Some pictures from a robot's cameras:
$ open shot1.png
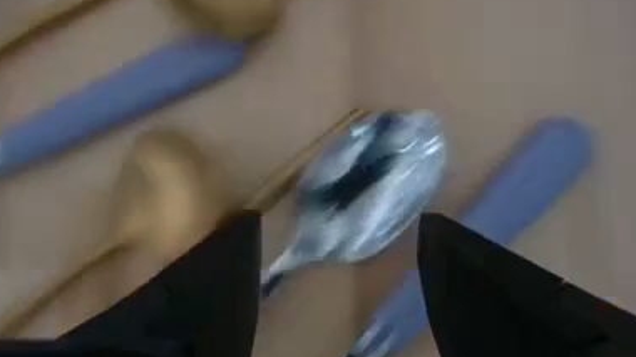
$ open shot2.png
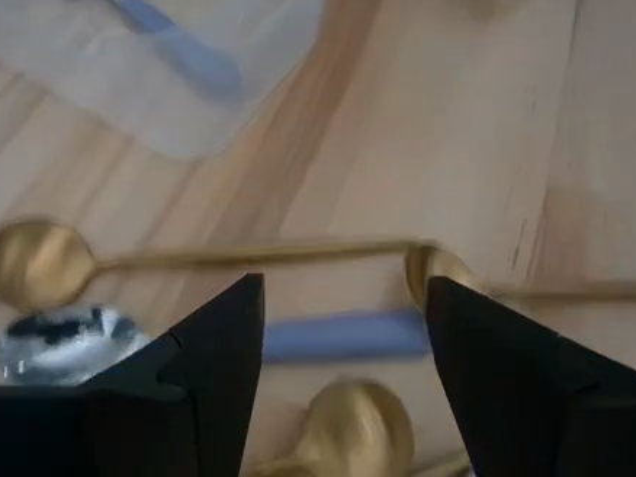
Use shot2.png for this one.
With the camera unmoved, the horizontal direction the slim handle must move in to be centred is right.
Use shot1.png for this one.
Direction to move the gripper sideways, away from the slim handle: right.
